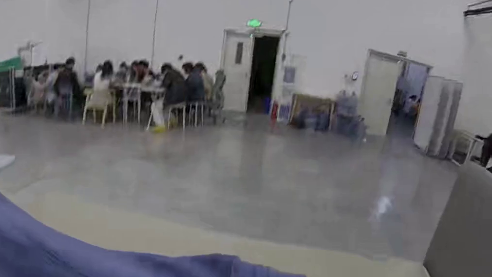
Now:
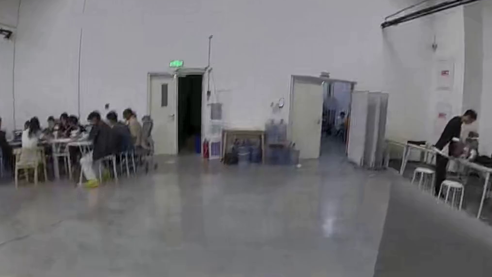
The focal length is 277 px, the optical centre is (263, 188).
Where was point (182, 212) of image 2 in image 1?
[246, 167]
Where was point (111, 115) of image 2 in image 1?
[186, 65]
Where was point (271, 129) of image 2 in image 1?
[341, 100]
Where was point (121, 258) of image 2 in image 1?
[182, 200]
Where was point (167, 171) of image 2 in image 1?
[234, 127]
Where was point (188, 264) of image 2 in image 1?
[247, 215]
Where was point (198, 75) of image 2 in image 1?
[275, 38]
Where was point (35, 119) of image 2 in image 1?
[108, 63]
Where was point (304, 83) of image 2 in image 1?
[380, 59]
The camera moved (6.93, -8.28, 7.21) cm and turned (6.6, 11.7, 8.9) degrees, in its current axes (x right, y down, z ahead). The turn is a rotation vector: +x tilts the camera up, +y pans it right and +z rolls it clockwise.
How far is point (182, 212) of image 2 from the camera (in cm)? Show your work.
Match in image 1: (246, 167)
Lens distortion: small
With the camera's turn undone = (246, 167) rotated by (-6.6, -11.7, -8.9) degrees = (187, 206)
Shift in y = 206 - 212 = -6 px, too small to triangulate
Depth ≈ 343.0 cm
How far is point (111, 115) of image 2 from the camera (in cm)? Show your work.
Match in image 1: (186, 65)
Lens distortion: too large to triangulate
Depth ≈ 446.4 cm
